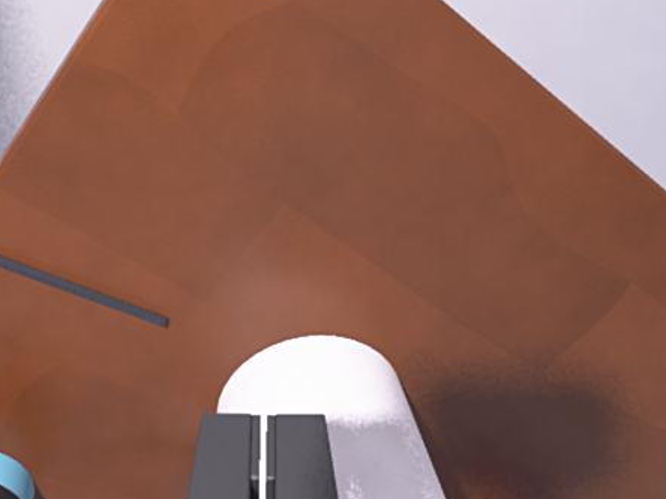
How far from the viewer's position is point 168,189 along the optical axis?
0.252 m

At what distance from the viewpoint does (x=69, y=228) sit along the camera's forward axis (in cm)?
25.2

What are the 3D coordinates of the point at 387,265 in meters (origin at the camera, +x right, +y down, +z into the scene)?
(0.021, 0.006, 0.286)

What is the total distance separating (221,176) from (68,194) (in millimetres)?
54

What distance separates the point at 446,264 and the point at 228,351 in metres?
0.094

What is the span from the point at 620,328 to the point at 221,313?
0.174 m

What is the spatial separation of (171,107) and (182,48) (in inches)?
0.80

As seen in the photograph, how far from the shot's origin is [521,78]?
0.255 metres

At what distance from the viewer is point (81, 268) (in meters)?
0.262

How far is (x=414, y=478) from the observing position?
248mm

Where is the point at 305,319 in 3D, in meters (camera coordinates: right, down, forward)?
(-0.011, 0.028, 0.293)

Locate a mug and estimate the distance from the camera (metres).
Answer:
(362,453), 0.247 metres

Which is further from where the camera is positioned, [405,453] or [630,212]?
[630,212]

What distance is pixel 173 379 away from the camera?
0.973ft

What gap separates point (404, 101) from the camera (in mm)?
251

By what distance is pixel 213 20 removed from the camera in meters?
0.224
